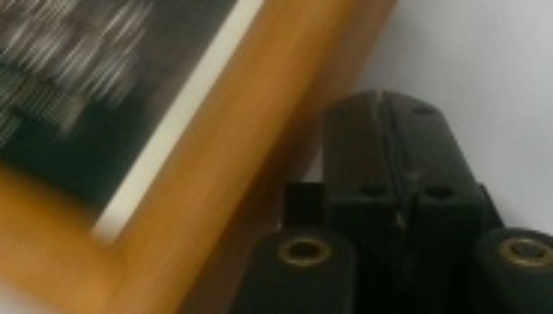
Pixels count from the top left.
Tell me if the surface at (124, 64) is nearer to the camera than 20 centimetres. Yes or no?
yes

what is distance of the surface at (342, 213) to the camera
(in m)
Estimated at 0.078 metres.

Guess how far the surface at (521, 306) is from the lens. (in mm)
About 63 millimetres.

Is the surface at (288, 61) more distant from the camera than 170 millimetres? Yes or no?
no

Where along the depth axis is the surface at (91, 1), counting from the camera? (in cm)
Roughly 12.2 centimetres from the viewpoint.

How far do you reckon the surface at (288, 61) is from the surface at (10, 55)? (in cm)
It comes to 5.4 centimetres.

